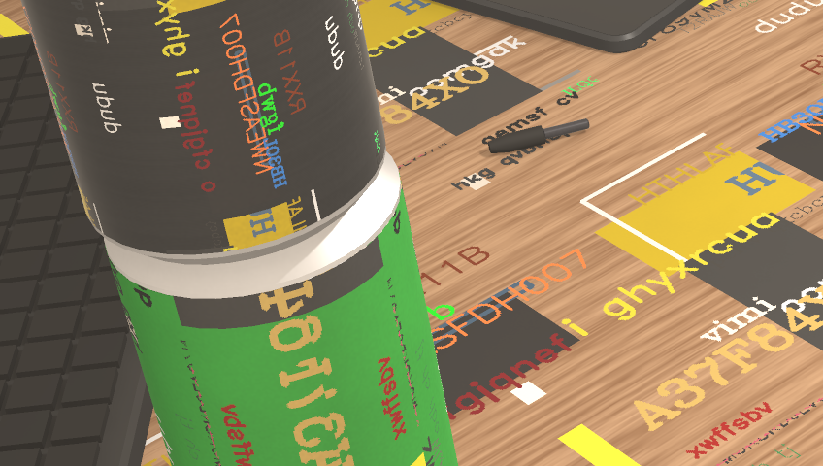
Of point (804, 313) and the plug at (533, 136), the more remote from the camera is the plug at (533, 136).
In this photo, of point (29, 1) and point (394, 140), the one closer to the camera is point (29, 1).
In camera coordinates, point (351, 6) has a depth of 13in.
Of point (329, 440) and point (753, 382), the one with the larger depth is point (753, 382).
